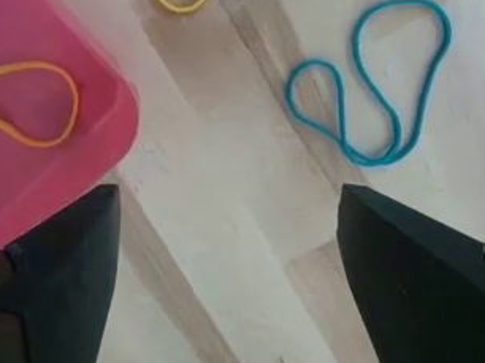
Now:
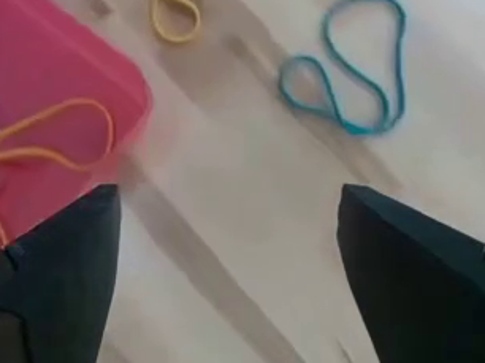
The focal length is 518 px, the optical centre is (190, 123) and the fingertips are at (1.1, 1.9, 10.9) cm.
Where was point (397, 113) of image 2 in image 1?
[406, 146]
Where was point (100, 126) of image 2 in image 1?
[64, 99]
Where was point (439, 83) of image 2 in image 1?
[460, 121]
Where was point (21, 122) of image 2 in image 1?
out of view
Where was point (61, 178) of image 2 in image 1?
[10, 153]
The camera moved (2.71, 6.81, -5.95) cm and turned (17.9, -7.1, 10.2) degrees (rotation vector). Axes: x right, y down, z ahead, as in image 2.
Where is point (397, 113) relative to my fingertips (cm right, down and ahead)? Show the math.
In image 1: (406, 146)
Lens distortion: small
Corrected for the turn = (406, 146) rotated by (-17.9, 7.1, -10.2) degrees = (517, 271)
Shift in y = 271 - 113 = 158 px
Pixels from centre = 271 - 123 = 148 px
Depth = (focal length * move down - pixels from centre * move ahead) / shift = (518 * 6.81 - 148 * (-5.95)) / 158 = (3527.58 - (-880.6)) / 158 = 4408.18 / 158 = 27.9 cm
Right of the camera = (x - centre x) * depth / focal length = (397 - 190) * 27.9 / 518 = 11.1 cm
Down from the camera = (y - centre y) * depth / focal length = (113 - 123) * 27.9 / 518 = -0.5 cm
From the fingertips = (right, down, depth) - fingertips = (11.1, -0.5, 27.9) - (1.1, 1.9, 10.9) = (10.0, -2.4, 17.0) cm
Is that point where the fingertips would close? no
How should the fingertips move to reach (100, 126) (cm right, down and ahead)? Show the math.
In image 1: (64, 99)
Lens distortion: small
Corrected for the turn = (64, 99) rotated by (-17.9, 7.1, -10.2) degrees = (139, 280)
Shift in y = 280 - 126 = 154 px
Pixels from centre = 280 - 123 = 157 px
Depth = (focal length * move down - pixels from centre * move ahead) / shift = (518 * 6.81 - 157 * (-5.95)) / 154 = (3527.58 - (-934.15)) / 154 = 4461.73 / 154 = 29.0 cm
Right of the camera = (x - centre x) * depth / focal length = (100 - 190) * 29.0 / 518 = -5.0 cm
Down from the camera = (y - centre y) * depth / focal length = (126 - 123) * 29.0 / 518 = 0.2 cm
From the fingertips = (right, down, depth) - fingertips = (-5.0, 0.2, 29.0) - (1.1, 1.9, 10.9) = (-6.1, -1.7, 18.1) cm
Is that point where the fingertips would close? no
